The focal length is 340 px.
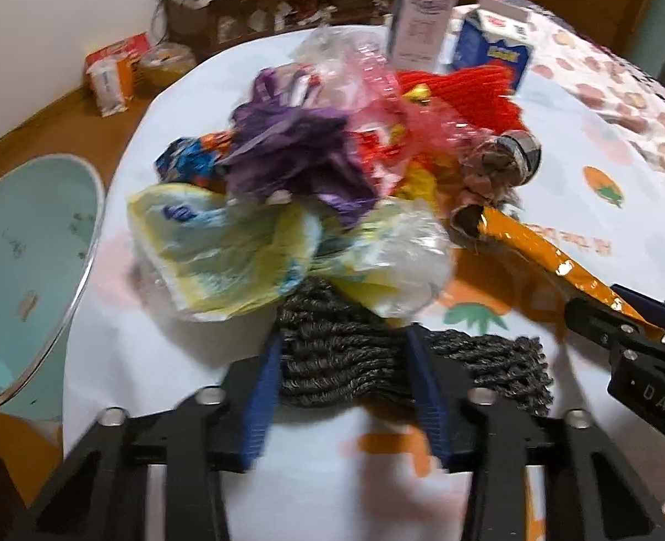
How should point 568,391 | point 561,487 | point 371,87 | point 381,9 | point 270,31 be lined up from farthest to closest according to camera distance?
point 381,9 → point 270,31 → point 371,87 → point 568,391 → point 561,487

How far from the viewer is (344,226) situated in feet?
0.389

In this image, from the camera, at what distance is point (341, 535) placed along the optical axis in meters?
0.099

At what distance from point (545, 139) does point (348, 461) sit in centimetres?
33.9

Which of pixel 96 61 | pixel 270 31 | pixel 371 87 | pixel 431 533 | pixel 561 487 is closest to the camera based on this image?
pixel 561 487

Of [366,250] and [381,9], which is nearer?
[366,250]

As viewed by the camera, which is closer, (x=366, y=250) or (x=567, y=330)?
(x=366, y=250)

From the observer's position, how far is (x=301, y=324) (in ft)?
0.379

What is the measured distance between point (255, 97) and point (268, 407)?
17.0 cm

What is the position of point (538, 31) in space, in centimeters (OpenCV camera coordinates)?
(73.1, -83.9, 81.4)

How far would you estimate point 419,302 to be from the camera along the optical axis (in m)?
0.124

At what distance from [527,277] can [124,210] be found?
0.247 m

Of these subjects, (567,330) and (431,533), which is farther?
(567,330)

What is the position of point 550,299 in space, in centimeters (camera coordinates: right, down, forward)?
(13.2, 2.0, 17.6)

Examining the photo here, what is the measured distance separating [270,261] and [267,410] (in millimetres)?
50

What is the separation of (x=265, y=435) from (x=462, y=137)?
0.167 meters

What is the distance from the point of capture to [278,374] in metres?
0.104

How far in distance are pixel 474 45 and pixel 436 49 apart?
0.054 metres

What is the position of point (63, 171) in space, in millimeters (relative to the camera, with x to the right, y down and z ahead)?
(-239, -82, 221)

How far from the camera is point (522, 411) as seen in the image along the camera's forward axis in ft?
0.223

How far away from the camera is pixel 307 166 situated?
10.7cm

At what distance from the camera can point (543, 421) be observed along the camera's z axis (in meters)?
0.067

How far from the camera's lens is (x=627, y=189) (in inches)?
10.08
